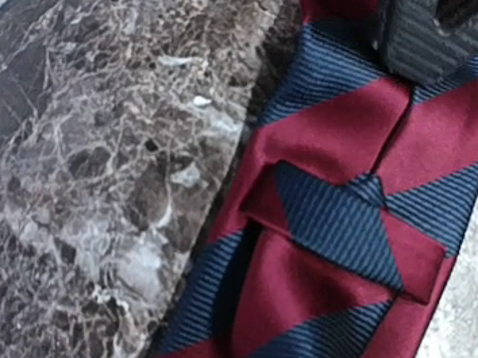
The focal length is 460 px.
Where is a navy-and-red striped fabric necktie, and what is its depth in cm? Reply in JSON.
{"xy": [319, 276], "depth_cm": 9.3}
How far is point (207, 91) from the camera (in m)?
0.114
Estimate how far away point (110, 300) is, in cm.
9.8
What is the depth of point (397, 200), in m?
0.108
